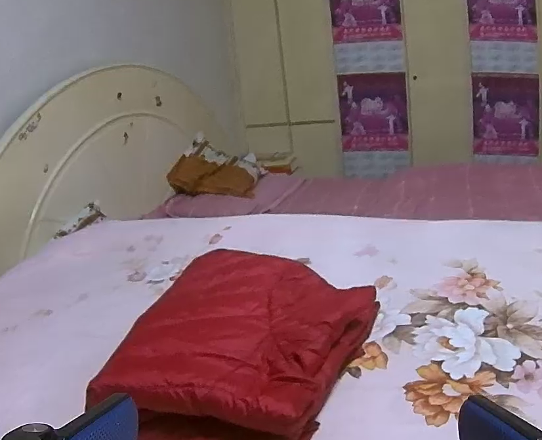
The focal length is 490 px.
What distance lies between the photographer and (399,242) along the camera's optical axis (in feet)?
2.630

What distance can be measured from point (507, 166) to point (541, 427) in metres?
1.958

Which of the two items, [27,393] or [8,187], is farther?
[8,187]

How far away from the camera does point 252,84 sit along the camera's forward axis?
9.124 feet

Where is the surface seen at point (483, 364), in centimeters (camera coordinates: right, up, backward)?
(22.4, -14.9, -46.4)

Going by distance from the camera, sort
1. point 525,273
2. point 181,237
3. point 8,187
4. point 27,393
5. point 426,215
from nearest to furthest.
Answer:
1. point 27,393
2. point 525,273
3. point 181,237
4. point 8,187
5. point 426,215

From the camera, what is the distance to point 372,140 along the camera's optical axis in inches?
105.88

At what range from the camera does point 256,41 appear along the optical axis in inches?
105.67

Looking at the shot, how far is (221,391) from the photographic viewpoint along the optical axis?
37.8cm

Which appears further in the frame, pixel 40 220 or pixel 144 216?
pixel 144 216

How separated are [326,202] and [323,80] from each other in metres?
1.003

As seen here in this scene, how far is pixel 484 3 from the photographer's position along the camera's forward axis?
7.346 feet

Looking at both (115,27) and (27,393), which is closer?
(27,393)

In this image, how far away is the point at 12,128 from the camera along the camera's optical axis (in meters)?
1.259

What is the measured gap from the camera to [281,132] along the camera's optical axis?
282.8 cm

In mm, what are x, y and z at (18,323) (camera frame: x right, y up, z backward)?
(-388, -146, -663)

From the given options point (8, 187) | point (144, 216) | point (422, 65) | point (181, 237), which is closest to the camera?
point (181, 237)

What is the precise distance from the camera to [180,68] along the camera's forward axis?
2.198 meters

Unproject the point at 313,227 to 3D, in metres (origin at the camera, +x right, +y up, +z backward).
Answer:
(0.077, -0.014, -0.899)

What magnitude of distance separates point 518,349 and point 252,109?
8.245ft

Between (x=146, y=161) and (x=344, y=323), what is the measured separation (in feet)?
5.100

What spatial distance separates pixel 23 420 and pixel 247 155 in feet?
7.538

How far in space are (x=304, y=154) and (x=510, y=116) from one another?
1.194 m
